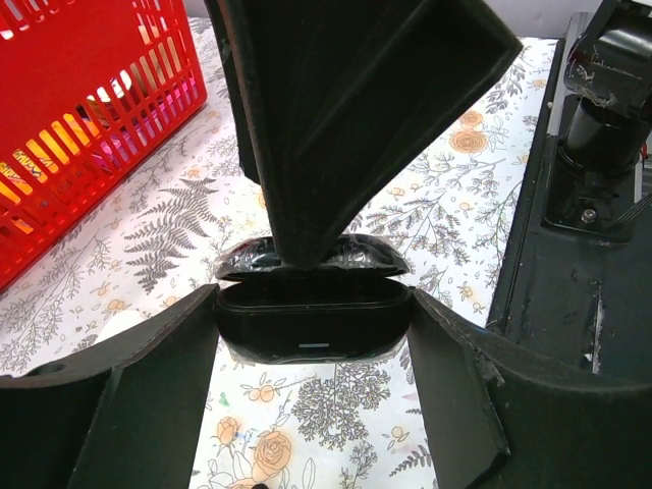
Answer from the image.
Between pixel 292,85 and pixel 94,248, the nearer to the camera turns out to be pixel 292,85.
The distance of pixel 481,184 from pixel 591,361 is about 19 centimeters.
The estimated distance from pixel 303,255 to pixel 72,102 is 40 centimeters.
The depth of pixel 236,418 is 30 centimeters.
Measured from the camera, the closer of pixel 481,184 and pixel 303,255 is pixel 303,255.
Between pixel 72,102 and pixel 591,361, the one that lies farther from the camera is pixel 72,102.
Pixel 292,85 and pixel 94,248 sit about 42 centimeters from each other.
